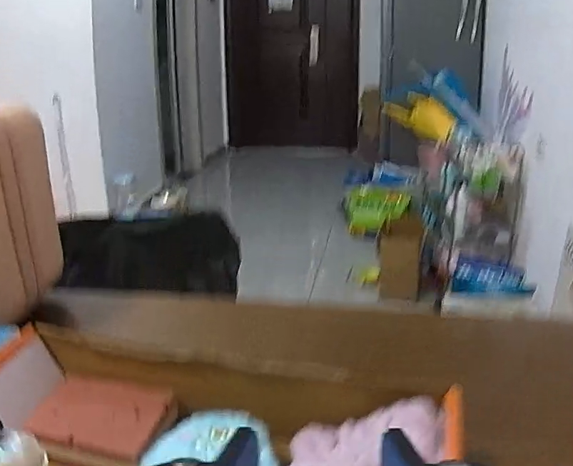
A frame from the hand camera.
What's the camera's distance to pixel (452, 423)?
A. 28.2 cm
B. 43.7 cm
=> A
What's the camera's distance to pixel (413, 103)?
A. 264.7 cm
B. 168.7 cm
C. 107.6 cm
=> A
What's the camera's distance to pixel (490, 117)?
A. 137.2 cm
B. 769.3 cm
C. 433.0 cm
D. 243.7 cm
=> D
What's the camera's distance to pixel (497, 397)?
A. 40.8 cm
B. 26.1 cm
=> A
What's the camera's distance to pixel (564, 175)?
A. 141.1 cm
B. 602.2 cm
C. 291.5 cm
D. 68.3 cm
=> A
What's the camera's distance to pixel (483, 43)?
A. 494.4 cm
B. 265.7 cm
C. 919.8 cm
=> B
